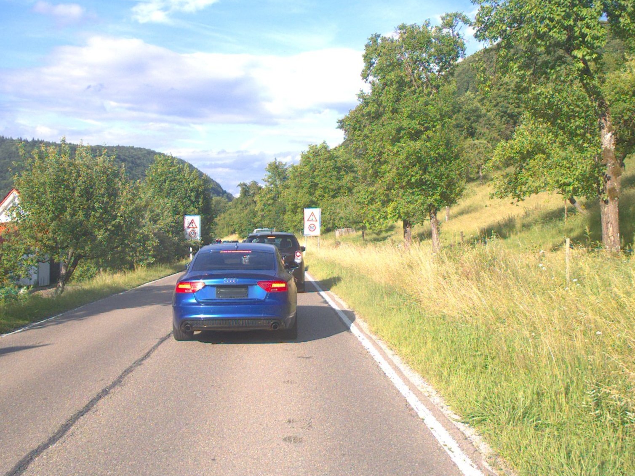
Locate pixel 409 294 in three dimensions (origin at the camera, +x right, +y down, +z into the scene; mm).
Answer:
(1992, 1184, 14909)

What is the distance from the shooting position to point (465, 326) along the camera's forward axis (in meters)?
9.74

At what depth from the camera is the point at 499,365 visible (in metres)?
7.27

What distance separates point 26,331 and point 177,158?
50.6 m

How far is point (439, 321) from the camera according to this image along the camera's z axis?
10067 mm

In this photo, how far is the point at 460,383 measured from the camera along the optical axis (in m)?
6.96

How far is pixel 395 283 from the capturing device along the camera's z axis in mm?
16878

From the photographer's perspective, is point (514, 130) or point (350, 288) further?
point (514, 130)

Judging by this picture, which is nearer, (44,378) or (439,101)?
(44,378)

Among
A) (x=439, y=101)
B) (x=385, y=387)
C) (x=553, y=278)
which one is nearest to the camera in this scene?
(x=385, y=387)

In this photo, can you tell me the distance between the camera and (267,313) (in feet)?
29.6

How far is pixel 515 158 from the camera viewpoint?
81.6 feet

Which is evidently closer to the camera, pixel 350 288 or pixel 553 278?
pixel 553 278

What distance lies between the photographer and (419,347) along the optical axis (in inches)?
339

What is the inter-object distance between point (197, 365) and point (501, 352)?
3.50 m

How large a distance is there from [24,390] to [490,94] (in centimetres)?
988

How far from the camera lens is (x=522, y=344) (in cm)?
754

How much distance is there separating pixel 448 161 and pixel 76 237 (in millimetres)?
16088

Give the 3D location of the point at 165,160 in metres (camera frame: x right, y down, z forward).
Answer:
(-13.48, -6.58, 59.72)

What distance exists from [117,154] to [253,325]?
74.8ft

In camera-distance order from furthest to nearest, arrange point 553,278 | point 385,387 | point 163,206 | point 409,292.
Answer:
point 163,206
point 409,292
point 553,278
point 385,387

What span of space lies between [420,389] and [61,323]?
8.21 metres

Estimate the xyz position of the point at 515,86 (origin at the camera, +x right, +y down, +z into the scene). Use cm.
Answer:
(383, -281, 1329)
